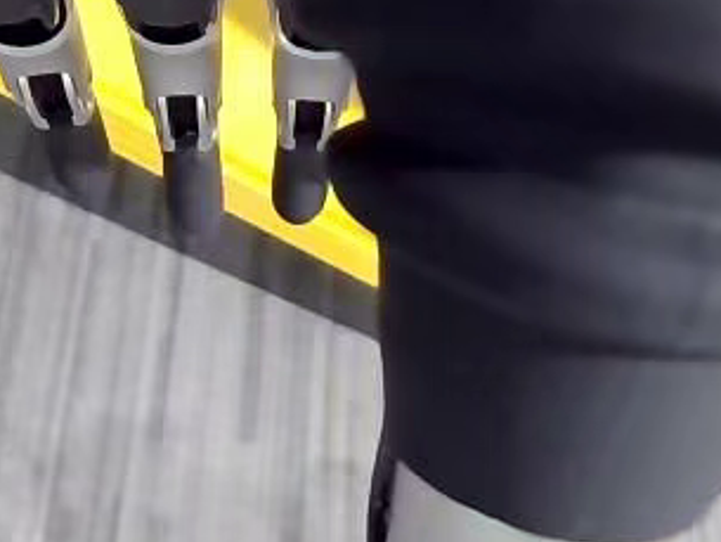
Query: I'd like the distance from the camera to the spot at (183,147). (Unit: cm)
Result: About 17.9 cm
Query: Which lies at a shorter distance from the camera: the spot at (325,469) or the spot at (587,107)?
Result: The spot at (587,107)
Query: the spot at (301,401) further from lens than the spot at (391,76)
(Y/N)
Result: Y
